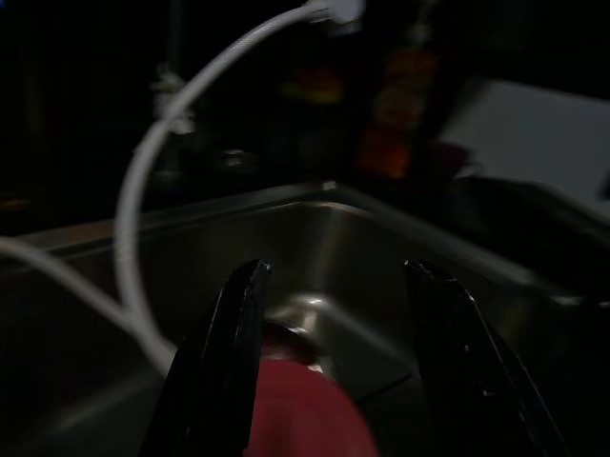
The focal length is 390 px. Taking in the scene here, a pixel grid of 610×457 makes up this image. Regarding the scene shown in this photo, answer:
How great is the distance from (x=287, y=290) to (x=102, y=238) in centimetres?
28.1

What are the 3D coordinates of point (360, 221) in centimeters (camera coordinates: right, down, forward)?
(7.8, -0.9, 57.7)

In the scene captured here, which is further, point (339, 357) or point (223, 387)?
point (339, 357)

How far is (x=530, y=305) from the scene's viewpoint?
1.464 feet

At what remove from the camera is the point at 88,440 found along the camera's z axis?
384mm

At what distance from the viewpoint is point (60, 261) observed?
336 millimetres

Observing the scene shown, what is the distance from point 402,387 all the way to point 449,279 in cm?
48.1

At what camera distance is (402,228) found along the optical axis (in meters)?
0.539

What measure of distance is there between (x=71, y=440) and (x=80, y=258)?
0.612 ft

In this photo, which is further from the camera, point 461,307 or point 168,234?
point 168,234

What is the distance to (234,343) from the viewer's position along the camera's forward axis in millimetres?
75

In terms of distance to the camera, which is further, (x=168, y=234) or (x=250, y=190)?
(x=250, y=190)

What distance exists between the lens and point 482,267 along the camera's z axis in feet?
1.562

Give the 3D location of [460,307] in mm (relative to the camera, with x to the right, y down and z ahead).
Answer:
(32, 17, 82)

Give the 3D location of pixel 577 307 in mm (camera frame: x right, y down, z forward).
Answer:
(292, 88, 420)

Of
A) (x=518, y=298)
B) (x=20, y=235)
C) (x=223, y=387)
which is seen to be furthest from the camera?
(x=518, y=298)

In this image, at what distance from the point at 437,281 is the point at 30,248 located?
13.48 inches

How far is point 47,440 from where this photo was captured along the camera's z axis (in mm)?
374

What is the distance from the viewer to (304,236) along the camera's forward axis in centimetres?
56.6

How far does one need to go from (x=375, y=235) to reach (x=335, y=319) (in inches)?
6.02

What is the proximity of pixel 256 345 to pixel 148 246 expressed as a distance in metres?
0.332

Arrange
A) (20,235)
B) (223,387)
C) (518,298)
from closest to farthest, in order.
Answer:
(223,387) < (20,235) < (518,298)

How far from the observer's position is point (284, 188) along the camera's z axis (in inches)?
22.01
